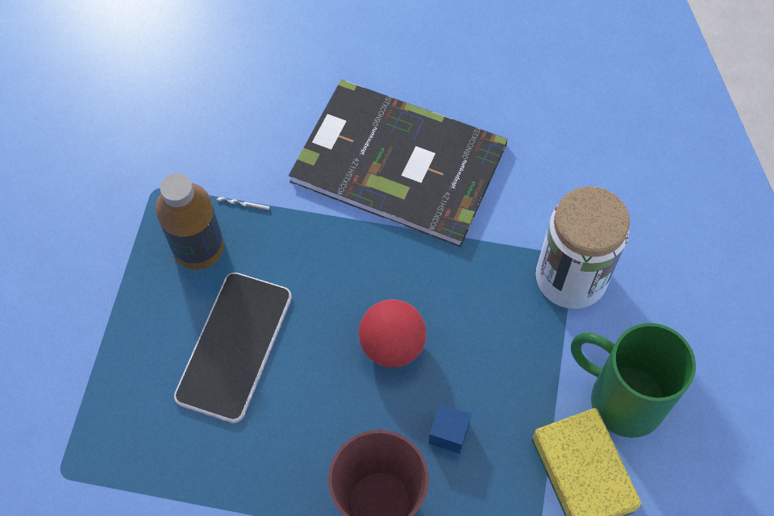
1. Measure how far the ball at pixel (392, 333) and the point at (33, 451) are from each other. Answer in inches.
14.4
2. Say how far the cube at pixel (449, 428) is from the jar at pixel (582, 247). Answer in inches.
8.3
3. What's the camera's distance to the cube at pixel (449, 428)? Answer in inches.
39.0
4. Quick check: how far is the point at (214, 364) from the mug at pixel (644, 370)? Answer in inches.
16.8
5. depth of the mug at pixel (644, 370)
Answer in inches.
41.0
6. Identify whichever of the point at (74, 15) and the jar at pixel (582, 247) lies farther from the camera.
point at (74, 15)
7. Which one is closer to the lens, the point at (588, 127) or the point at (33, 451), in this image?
point at (33, 451)
